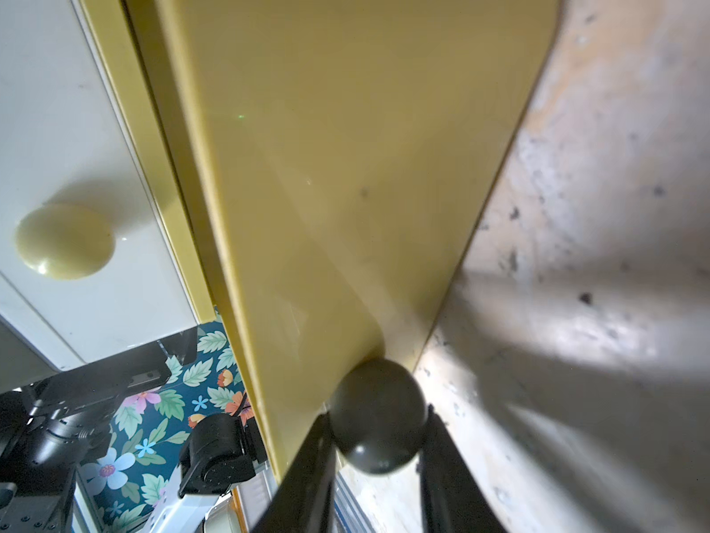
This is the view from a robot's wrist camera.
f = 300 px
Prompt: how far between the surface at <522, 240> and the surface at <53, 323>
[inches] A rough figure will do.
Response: 8 in.

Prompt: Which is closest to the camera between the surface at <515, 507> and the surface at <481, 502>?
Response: The surface at <481, 502>.

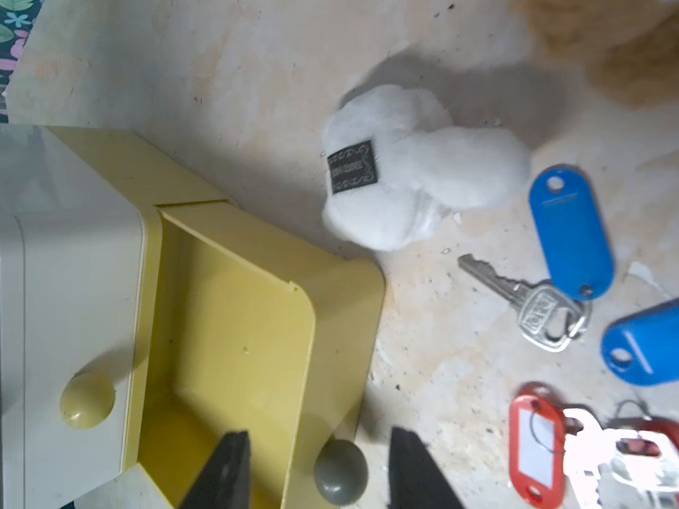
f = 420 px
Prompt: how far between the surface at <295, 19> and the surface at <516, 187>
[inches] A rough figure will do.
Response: 7 in.

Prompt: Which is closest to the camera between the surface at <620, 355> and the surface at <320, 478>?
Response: The surface at <620, 355>.

